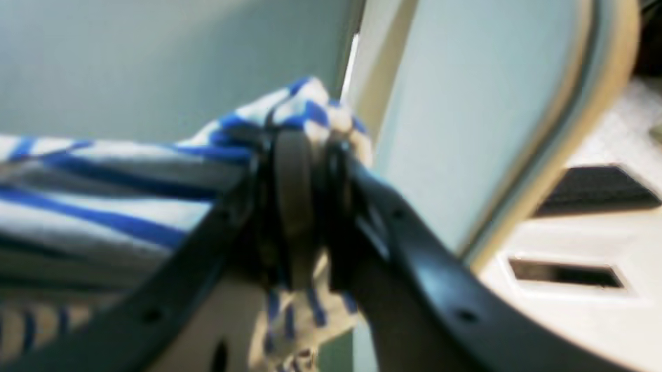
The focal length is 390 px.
Prompt: Estimate the depth separation of the spot at [654, 80] relative to the spot at [292, 163]. (Unit: mm) Format: JSON
Response: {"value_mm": 1133}

Prompt: What's the range from the camera to the spot at [282, 195] in mm? Format: JSON
Response: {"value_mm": 97}

Prompt: What is the distance between the spot at [566, 213] and the spot at [564, 191], measured point to point in mm? Format: JSON
Response: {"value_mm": 41}

Prompt: What's the camera's distance to the spot at [292, 234] in mm? Format: JSON
Response: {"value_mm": 99}

Prompt: Estimate the camera's range to the spot at [622, 220]. (Unit: mm) Format: JSON
Response: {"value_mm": 742}

Prompt: Distance of the spot at [564, 191] from the lens in mm? Format: JSON
Response: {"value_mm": 744}

